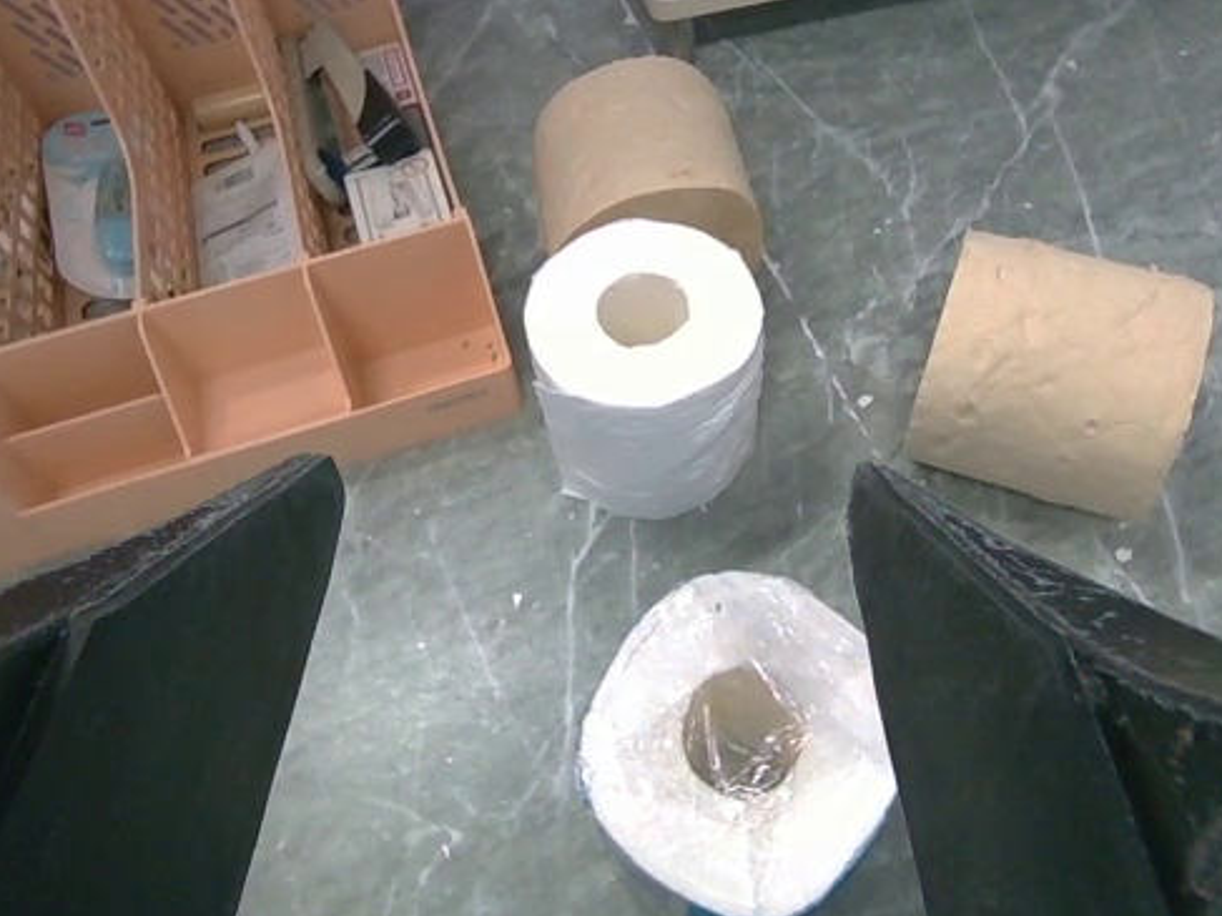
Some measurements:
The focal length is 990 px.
What would you say the width of the white roll at pixel [646, 314] is?
(a) 0.393m (b) 0.195m (c) 0.790m (d) 0.097m
(d) 0.097m
How far does the white roll at pixel [646, 314] extend at its longest?
(a) 0.220m (b) 0.341m (c) 0.142m
(c) 0.142m
